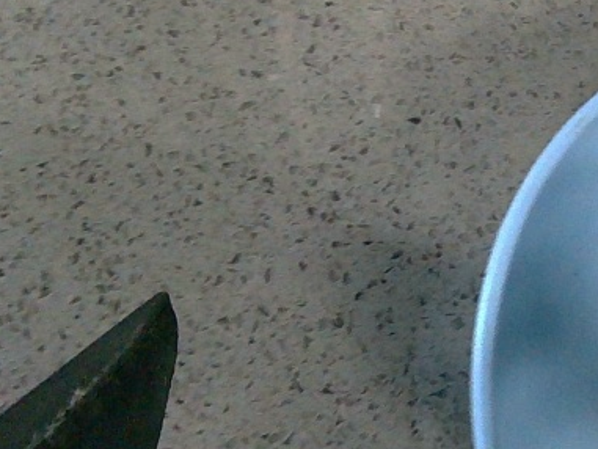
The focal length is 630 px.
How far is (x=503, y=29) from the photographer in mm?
172

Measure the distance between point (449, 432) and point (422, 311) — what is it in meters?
0.029

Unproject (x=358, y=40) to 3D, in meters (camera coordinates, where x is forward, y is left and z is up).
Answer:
(0.175, -0.017, 0.053)

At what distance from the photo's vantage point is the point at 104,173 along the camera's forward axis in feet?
0.562

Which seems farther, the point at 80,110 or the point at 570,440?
the point at 80,110

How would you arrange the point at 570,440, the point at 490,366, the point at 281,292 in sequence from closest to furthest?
the point at 490,366
the point at 570,440
the point at 281,292

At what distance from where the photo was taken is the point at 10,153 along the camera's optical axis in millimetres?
175

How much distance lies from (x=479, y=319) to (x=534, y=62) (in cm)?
10.3

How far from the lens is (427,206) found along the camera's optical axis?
161 millimetres

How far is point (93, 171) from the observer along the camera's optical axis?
172 mm

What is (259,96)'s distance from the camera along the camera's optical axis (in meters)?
0.173

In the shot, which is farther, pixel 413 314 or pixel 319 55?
pixel 319 55

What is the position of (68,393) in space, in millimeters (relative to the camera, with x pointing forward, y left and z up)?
(80, 27, -20)

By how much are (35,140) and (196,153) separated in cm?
4.4

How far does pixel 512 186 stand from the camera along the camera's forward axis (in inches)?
6.30

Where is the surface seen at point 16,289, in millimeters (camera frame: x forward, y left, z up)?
(165, 70, -16)

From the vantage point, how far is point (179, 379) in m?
0.156

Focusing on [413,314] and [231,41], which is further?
[231,41]

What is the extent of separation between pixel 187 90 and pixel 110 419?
0.111 meters

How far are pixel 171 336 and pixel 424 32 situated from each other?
0.116 metres

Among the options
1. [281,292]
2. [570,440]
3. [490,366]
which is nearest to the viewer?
[490,366]

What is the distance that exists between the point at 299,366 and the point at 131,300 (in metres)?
0.045

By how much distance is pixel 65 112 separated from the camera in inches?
6.97
